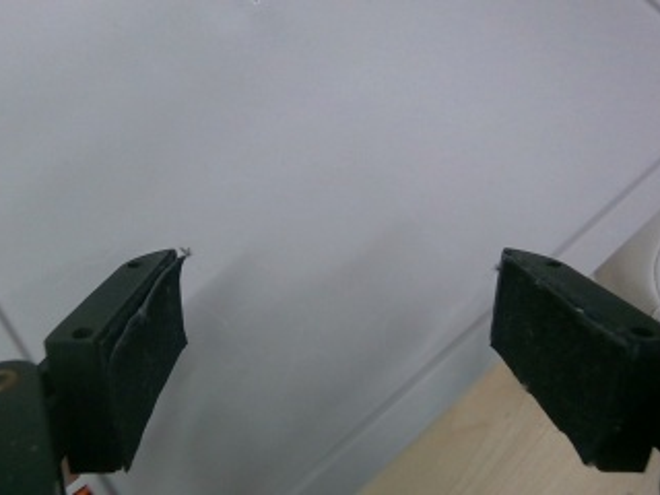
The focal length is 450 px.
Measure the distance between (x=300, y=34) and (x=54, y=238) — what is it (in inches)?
4.14

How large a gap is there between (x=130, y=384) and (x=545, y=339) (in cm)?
7.4

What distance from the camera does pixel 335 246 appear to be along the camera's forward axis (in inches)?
5.23

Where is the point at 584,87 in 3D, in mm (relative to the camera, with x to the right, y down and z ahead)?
(85, -54, 157)

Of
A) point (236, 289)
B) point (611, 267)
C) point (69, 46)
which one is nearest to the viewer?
point (236, 289)

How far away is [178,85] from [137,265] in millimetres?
84

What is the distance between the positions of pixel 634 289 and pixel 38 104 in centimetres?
28.8

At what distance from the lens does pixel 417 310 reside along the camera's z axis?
12.8 centimetres

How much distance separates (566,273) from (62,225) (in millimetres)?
132

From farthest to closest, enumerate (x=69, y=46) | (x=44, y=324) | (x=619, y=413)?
(x=69, y=46)
(x=44, y=324)
(x=619, y=413)

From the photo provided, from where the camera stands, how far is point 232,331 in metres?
0.115

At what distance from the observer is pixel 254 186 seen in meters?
0.137

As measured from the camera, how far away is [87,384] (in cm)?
6.3

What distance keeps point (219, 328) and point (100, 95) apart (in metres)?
0.091

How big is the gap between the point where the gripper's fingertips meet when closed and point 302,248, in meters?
0.022

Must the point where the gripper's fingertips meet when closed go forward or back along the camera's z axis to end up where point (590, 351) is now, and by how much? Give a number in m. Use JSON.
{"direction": "back", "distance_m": 0.039}

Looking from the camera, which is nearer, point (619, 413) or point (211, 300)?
point (619, 413)

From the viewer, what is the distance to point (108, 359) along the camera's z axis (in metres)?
0.064

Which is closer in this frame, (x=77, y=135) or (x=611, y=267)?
(x=77, y=135)

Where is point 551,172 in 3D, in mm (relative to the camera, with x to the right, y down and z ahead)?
(69, -24, 145)

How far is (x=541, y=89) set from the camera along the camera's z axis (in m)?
0.156

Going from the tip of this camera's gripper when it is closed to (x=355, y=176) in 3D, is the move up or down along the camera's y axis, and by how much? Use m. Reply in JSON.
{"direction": "up", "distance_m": 0.030}

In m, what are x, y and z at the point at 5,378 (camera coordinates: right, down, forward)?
(-0.046, 0.019, 0.060)

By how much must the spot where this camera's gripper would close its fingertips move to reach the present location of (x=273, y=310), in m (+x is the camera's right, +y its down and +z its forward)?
(-0.017, 0.010, 0.012)

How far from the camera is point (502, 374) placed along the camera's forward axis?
0.297 meters

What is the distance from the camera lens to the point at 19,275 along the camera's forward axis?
0.406 feet

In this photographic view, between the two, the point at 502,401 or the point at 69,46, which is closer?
the point at 69,46
